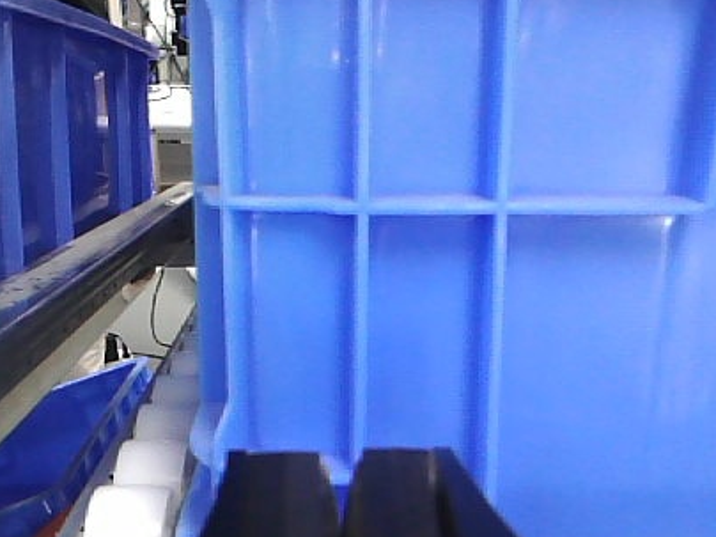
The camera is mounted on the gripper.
Could you check which is nearer to the camera, point (29, 45) or point (661, 2)? point (661, 2)
How far is the ribbed blue crate at (513, 227) from where the picture was taken? (in mm) Digits only. 204
Now find how far point (661, 2) is from the ribbed blue crate at (513, 227). (in mm) Digits only. 60
How far away does point (339, 195) sit from the point where this was shot? (in mm) Digits only. 209
Of point (697, 272) and point (77, 41), which is a longer way from the camera? point (77, 41)
the depth at point (505, 314)? (in mm) Digits only. 216
What is the distance between the camera and point (389, 263)? (in mm) Digits only. 213
